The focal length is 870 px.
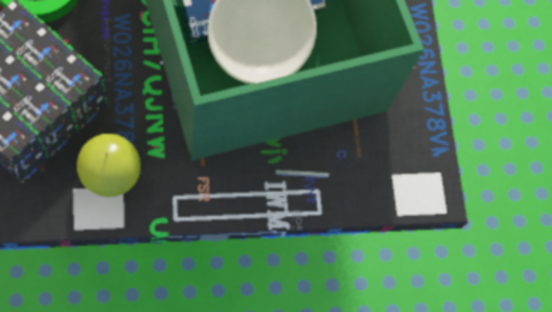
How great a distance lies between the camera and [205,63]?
44.37 inches

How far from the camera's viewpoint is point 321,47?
1.153 meters

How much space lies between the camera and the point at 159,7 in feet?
3.335

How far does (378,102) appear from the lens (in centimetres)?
109.3

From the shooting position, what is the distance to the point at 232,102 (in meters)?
0.948

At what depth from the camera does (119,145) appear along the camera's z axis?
3.314 feet

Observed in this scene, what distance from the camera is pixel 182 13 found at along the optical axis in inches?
43.65

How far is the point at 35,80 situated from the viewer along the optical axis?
1.005 m

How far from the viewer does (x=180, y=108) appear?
105.5cm
